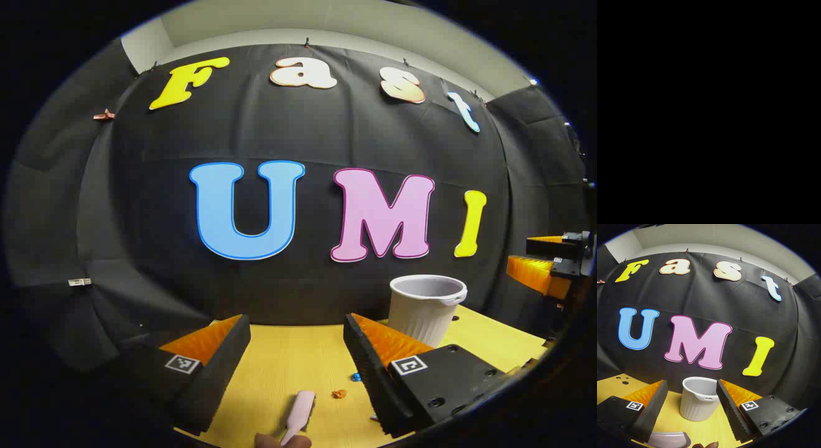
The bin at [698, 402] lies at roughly 27.8 centimeters from the camera.
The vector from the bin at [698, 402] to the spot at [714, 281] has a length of 69.2 centimeters.
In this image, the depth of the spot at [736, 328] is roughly 54.7 centimeters.
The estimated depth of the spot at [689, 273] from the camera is 50.2 centimeters.
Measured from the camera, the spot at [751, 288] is 54.7 centimeters away.
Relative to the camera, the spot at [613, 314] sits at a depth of 45.8 centimeters.
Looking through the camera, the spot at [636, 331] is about 49.9 centimeters away.
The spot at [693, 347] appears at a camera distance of 52.5 centimeters.
